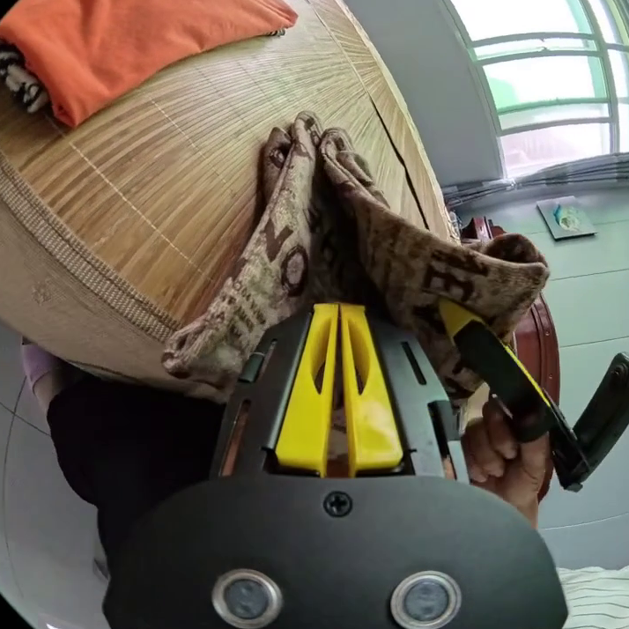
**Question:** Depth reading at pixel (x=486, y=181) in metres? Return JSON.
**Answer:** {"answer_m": 2.19}

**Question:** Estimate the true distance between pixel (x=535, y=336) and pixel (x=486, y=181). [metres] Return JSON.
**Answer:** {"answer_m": 1.90}

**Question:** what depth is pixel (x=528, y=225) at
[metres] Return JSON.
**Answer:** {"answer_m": 1.98}

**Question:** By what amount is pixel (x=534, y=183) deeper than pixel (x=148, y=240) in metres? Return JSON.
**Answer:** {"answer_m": 1.75}

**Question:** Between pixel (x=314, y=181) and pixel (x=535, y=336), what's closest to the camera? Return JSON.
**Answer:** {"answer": "pixel (x=314, y=181)"}

